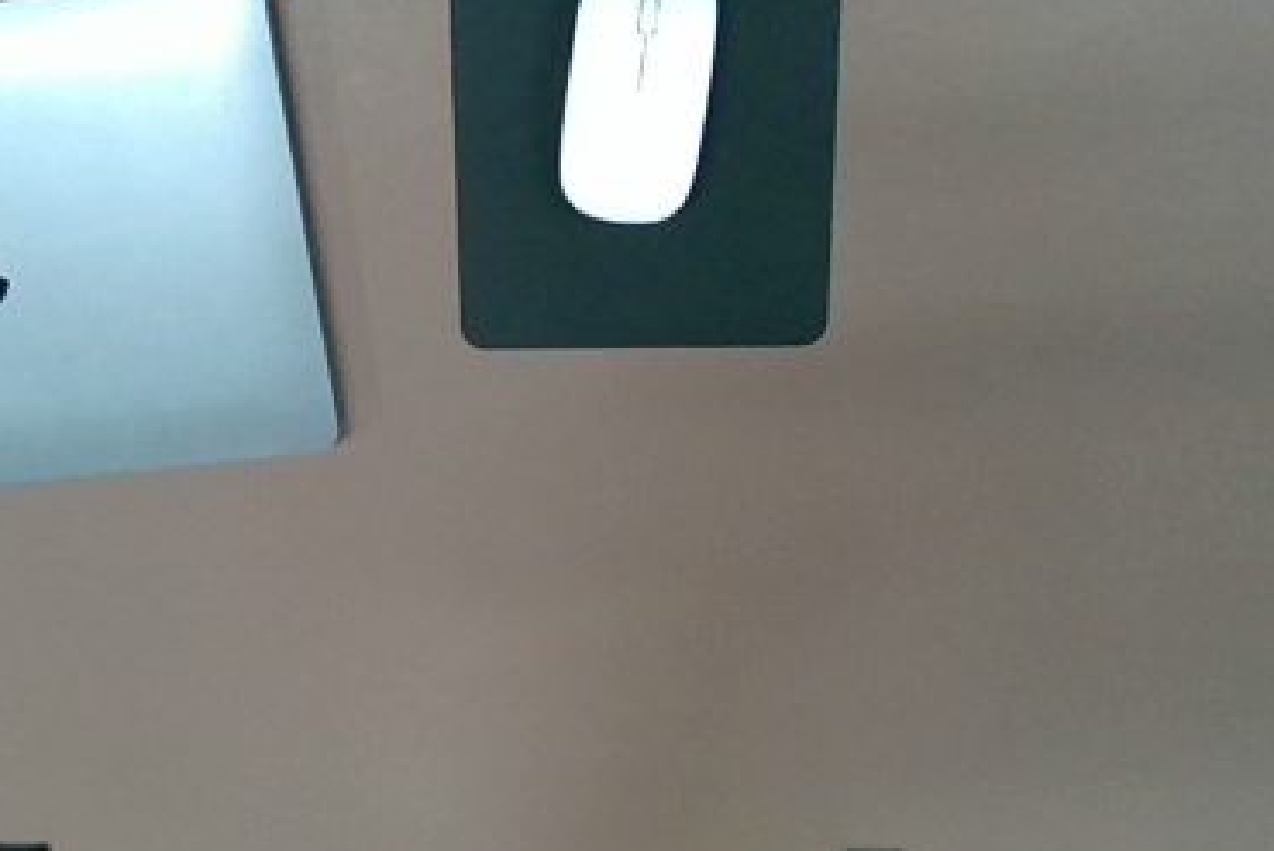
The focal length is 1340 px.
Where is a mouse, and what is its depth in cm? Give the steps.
Pixel: (645, 22)
Opposite edges: (568, 75), (708, 93)
Size in pixels = √((708 - 568)² + (93 - 75)²) = 141 px
Real size ≈ 5.8 cm
Distance from the camera = focal length × real size / size in pixels = 1340 × 5.8 / 141 = 55.1 cm
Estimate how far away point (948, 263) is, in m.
0.592
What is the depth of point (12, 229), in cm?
58.7
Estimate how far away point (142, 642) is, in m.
0.657
